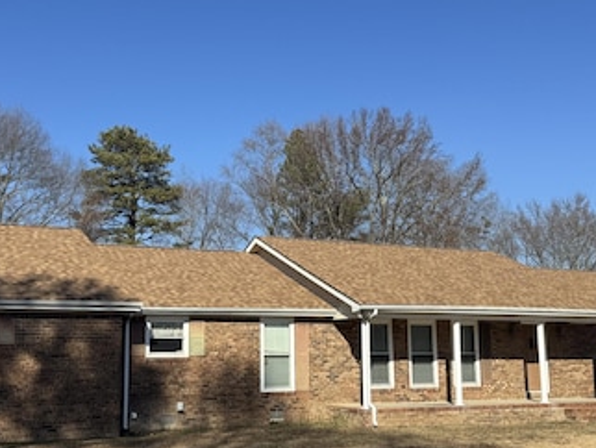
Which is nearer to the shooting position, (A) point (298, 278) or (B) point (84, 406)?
(B) point (84, 406)

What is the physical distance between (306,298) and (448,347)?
3.93 meters

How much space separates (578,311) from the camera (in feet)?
62.1

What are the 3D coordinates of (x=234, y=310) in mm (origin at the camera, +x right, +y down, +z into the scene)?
(-1341, 1814, 16457)

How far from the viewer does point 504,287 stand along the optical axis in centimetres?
2004

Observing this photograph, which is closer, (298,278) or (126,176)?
(298,278)

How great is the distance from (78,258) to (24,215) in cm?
1944

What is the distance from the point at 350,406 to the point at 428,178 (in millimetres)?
20671

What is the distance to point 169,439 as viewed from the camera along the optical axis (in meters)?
14.0

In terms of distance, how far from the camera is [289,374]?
56.2 ft

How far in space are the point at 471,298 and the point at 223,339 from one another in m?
5.98

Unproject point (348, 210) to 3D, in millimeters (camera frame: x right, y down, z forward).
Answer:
(2295, -606, 35646)

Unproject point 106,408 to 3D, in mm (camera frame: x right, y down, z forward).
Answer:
(-3562, 3429, 14480)

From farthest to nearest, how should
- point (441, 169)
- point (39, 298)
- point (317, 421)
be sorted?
1. point (441, 169)
2. point (317, 421)
3. point (39, 298)

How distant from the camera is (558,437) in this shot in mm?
14682

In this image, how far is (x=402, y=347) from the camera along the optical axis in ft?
61.3

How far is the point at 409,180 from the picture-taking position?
3605 cm

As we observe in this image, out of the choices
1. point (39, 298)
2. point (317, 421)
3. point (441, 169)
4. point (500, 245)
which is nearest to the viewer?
point (39, 298)

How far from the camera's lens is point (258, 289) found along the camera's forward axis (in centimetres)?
1793

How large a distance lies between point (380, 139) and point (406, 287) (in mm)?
18631

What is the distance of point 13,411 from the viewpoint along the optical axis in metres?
13.7

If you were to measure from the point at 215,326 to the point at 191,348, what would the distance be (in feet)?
2.28
